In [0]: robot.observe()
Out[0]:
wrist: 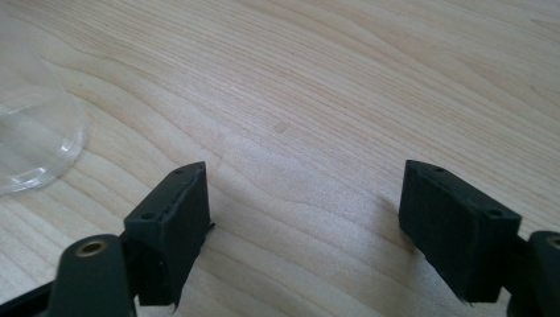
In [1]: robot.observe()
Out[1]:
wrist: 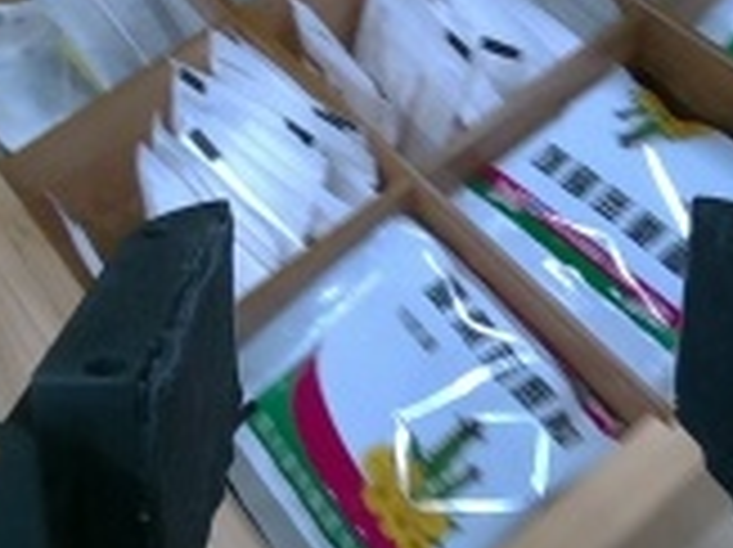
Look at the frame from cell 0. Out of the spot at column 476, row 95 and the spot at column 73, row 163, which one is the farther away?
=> the spot at column 476, row 95
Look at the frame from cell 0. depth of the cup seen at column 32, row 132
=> roughly 0.12 m
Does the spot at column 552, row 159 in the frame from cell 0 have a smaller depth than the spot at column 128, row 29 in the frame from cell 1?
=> yes
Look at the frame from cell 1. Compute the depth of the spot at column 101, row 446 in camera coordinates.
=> roughly 0.07 m
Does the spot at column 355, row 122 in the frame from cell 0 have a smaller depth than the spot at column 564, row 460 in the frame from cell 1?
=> yes
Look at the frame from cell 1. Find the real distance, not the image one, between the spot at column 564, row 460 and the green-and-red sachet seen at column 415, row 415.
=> roughly 0.03 m
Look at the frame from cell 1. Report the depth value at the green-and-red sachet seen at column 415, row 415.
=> roughly 0.18 m
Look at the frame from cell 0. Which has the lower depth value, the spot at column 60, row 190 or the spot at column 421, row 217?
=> the spot at column 421, row 217
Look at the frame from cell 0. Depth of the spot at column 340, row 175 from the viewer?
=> roughly 0.11 m
